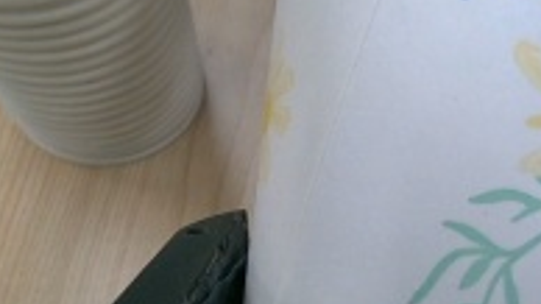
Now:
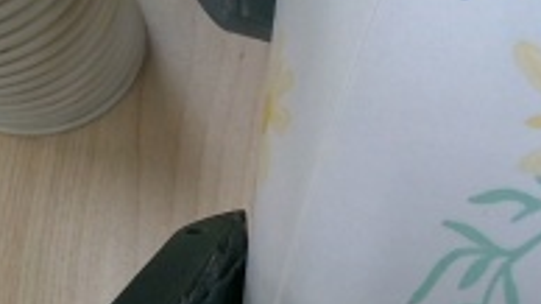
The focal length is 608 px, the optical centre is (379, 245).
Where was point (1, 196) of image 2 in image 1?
[56, 216]
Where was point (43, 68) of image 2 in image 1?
[116, 102]
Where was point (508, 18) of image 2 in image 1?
moved
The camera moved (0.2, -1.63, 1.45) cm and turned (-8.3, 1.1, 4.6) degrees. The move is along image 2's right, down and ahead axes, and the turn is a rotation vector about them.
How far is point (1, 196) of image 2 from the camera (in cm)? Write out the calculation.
In image 1: (56, 216)
Lens distortion: small
Without the rotation = (56, 216) rotated by (8.3, -1.1, -4.6) degrees = (31, 153)
Shift in y = 153 − 196 = -43 px
Pixels from centre = 153 − 245 = -92 px
Depth = (focal length × move down − pixels from centre × move ahead) / shift = (608 × (-1.63) − (-92) × 1.45) / (-43) = (-991.04 − (-133.4)) / (-43) = -857.64 / (-43) = 19.9 cm
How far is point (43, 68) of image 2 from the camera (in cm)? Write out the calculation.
In image 1: (116, 102)
Lens distortion: small
Without the rotation = (116, 102) rotated by (8.3, -1.1, -4.6) degrees = (75, 27)
Shift in y = 27 − 68 = -41 px
Pixels from centre = 27 − 245 = -218 px
Depth = (focal length × move down − pixels from centre × move ahead) / shift = (608 × (-1.63) − (-218) × 1.45) / (-41) = (-991.04 − (-316.1)) / (-41) = -674.94 / (-41) = 16.5 cm
